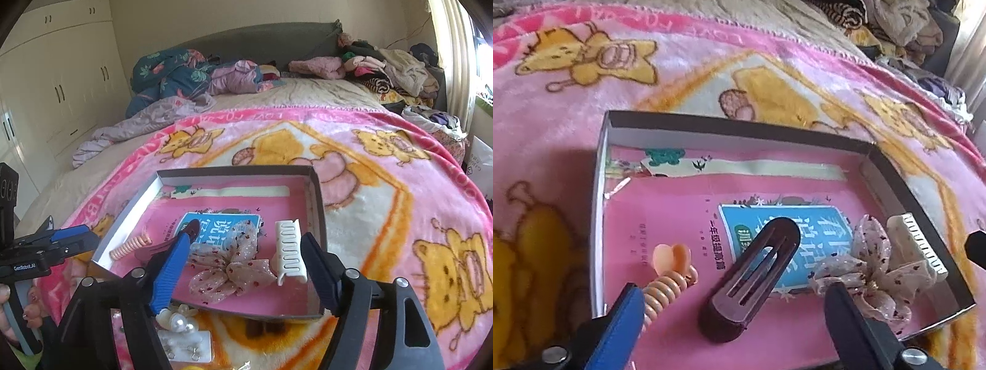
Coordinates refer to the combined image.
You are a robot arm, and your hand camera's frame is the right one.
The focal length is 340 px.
What gripper opening do I need for the dark maroon hair clip located at (x=752, y=277) (cm)? Digits only.
=> 3.3
The sheer spotted bow located at (x=864, y=275) is how far from the dark maroon hair clip located at (x=752, y=277) (cm)? Digits only.
=> 8.8
